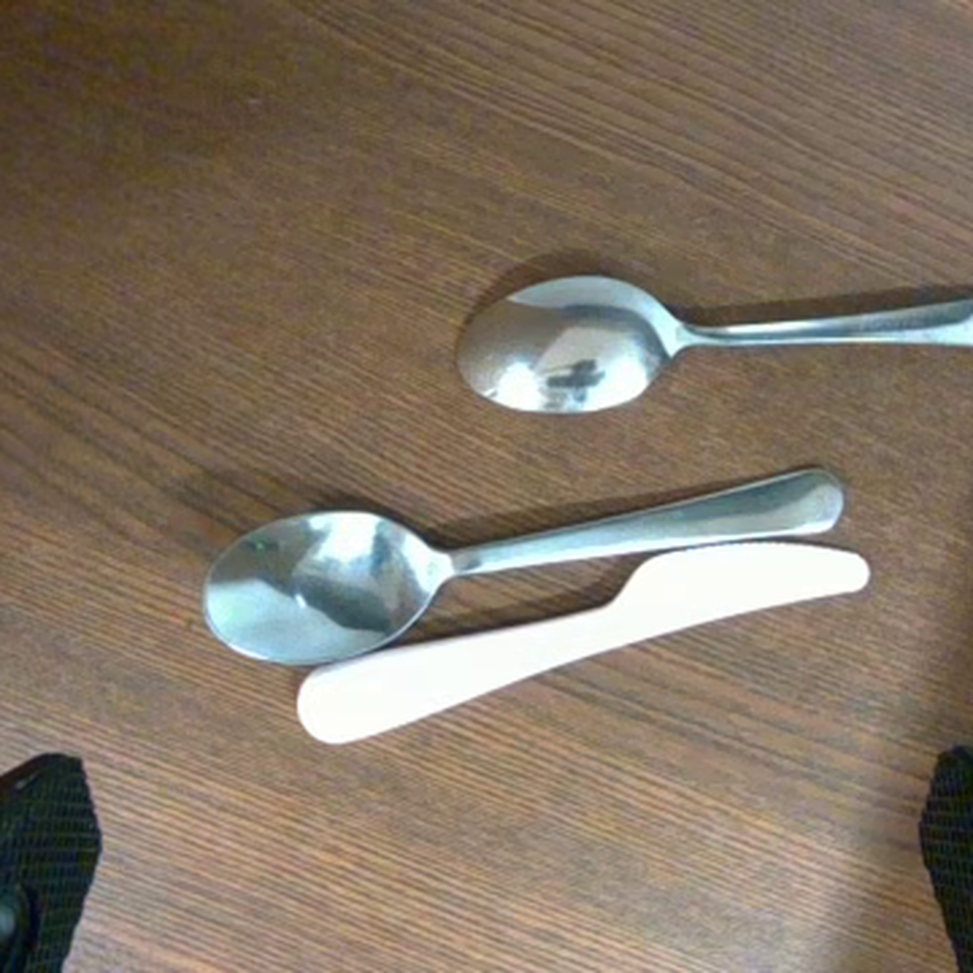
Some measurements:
Operator: How far ahead of the fingertips, in the direction they point, is the spoon at (325, 582)?
Robot: 0.135 metres
Operator: From the wrist camera view, is the spoon at (325, 582) on the gripper's left side? Return a boolean.
Robot: True
